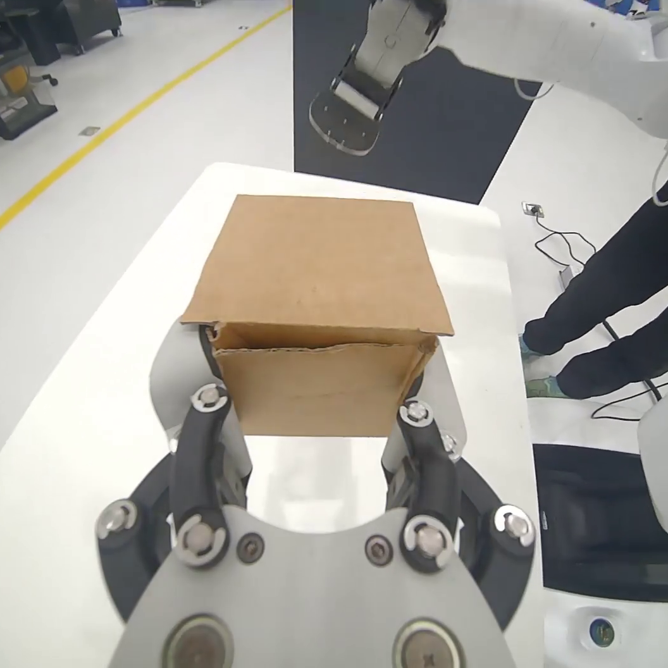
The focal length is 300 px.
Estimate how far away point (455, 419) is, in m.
0.090
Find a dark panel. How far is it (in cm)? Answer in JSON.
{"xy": [402, 126], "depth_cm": 98.0}
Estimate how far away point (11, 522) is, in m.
0.283
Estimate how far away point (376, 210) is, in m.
0.130
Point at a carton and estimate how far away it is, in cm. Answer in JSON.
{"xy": [318, 265], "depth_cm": 10.9}
